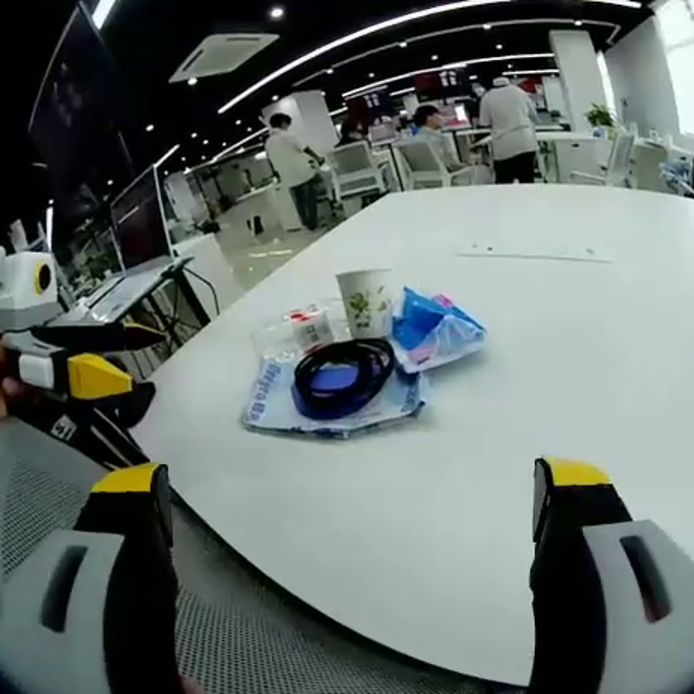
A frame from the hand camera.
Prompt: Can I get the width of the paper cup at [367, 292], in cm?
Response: ~5.5 cm

